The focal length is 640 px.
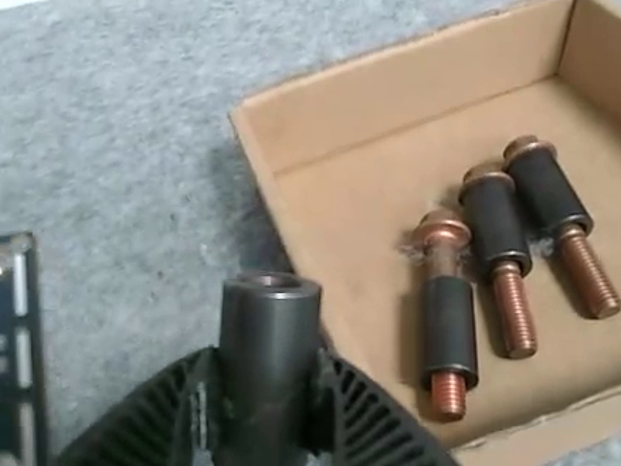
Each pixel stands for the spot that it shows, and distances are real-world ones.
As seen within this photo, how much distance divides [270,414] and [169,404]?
22mm

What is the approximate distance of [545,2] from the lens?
257mm

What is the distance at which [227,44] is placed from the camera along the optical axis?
13.44 inches

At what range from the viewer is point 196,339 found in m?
0.22

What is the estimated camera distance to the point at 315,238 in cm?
23.8

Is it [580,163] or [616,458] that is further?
[580,163]

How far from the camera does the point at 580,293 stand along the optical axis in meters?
0.20

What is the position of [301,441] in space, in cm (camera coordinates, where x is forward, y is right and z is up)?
(12.4, -0.2, -4.1)

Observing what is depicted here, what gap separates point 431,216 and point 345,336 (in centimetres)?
6.8

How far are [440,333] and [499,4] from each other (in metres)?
0.21

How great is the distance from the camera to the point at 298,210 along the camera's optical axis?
0.818 feet

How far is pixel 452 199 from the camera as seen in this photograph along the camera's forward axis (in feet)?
0.79

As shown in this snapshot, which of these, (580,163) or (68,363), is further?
(580,163)

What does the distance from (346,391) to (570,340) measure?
108 millimetres

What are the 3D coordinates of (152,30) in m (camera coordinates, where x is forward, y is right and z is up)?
(0.362, -0.089, 0.114)

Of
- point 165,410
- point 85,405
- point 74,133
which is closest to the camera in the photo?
point 165,410

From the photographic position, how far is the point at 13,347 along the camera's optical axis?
7.3cm
